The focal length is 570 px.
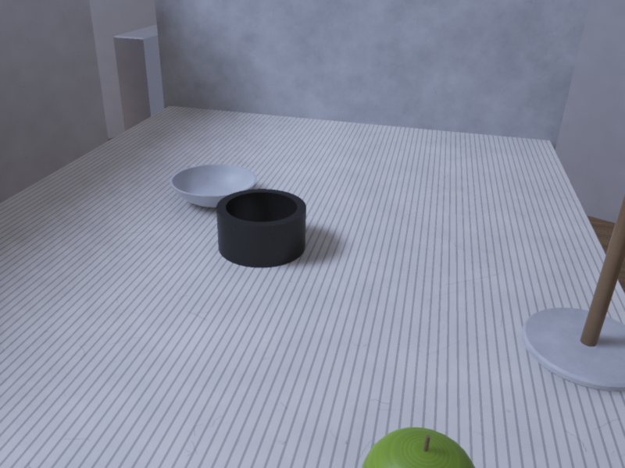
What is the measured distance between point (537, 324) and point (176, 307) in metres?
0.32

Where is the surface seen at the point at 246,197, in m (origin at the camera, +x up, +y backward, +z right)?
(0.041, -0.641, -0.074)

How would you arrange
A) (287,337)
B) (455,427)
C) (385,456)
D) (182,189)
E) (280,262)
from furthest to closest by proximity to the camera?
(182,189)
(280,262)
(287,337)
(455,427)
(385,456)

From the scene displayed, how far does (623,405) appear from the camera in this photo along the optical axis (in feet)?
1.41

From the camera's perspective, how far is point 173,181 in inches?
28.40

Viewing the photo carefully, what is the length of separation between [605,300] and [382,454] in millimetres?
252

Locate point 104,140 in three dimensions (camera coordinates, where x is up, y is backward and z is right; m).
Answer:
(0.196, -1.205, -0.437)

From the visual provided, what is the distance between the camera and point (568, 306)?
544 millimetres

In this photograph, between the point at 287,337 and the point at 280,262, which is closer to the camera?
the point at 287,337

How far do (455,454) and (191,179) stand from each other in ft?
1.78

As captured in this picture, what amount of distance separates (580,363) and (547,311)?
71 mm

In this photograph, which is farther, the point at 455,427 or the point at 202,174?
the point at 202,174

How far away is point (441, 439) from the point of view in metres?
0.32

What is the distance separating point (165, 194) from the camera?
0.75 meters

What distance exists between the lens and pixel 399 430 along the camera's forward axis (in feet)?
1.08

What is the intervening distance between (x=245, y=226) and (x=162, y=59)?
65.4cm

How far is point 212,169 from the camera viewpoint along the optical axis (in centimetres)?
77.2

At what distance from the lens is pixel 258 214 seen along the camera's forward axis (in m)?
0.66

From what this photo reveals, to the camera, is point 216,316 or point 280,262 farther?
point 280,262

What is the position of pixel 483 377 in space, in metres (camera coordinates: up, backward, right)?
(-0.113, -0.452, 0.134)

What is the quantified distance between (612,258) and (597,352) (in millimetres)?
84

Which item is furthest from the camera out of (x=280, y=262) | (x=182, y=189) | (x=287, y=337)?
(x=182, y=189)

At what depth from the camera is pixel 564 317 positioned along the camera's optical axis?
515 mm
